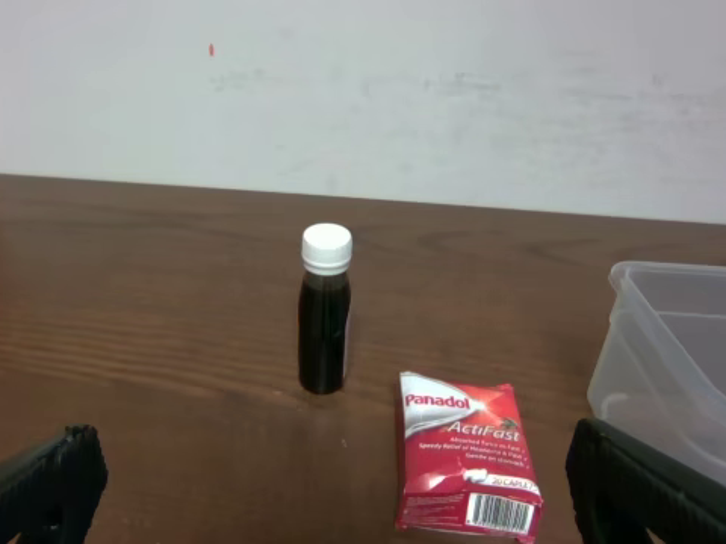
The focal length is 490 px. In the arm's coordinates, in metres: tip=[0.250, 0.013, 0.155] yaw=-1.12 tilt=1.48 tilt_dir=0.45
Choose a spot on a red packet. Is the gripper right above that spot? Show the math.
Red packet: at (469, 491)
Going straight down, the gripper lands: below the image
Offset right in the image ≈ 0.078 m
Offset up in the image ≈ 0.086 m
Image right, in the arm's axes = (cos(yaw), sin(yaw)) = (cos(-1.12), sin(-1.12)) = (0.436, -0.900)
Image up, in the arm's axes = (-sin(yaw), cos(yaw)) = (0.900, 0.436)
Move = offset right × image right + offset up × image up = 0.078 × (0.436, -0.900) + 0.086 × (0.900, 0.436) = (0.111, -0.033) m
Target = tip + move = (0.250, 0.013) + (0.111, -0.033) = (0.361, -0.020) m
Length of the move = √(0.111² + (-0.033)²) = 0.116 m
Lined up (within 0.02 m)? 0.116 ≥ 0.02, so no
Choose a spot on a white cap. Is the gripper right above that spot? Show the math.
White cap: at (325, 248)
Going straight down, the gripper lands: below the image
Offset right in the image ≈ 0.003 m
Offset up in the image ≈ 0.186 m
Image right, in the arm's axes = (cos(yaw), sin(yaw)) = (cos(-1.12), sin(-1.12)) = (0.436, -0.900)
Image up, in the arm's axes = (-sin(yaw), cos(yaw)) = (0.900, 0.436)
Move = offset right × image right + offset up × image up = 0.003 × (0.436, -0.900) + 0.186 × (0.900, 0.436) = (0.169, 0.078) m
Target = tip + move = (0.250, 0.013) + (0.169, 0.078) = (0.419, 0.091) m
Length of the move = √(0.169² + 0.078²) = 0.186 m
Lined up (within 0.02 m)? 0.186 ≥ 0.02, so no
